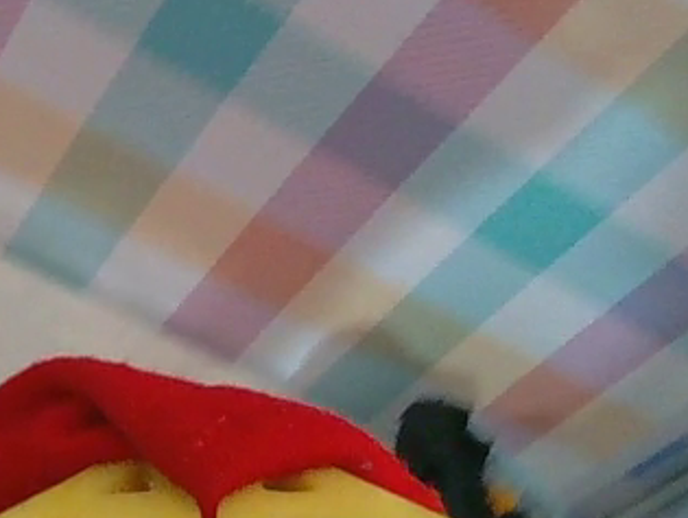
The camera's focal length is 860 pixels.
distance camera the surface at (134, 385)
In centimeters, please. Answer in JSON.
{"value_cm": 8.5}
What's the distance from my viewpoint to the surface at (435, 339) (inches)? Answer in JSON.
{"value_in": 35.7}
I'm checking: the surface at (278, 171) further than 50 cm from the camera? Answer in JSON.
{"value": true}
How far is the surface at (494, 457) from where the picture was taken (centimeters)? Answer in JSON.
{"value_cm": 96.2}
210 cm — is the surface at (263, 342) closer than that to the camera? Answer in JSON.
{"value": true}
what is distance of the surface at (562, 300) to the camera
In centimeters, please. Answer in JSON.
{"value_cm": 88.6}
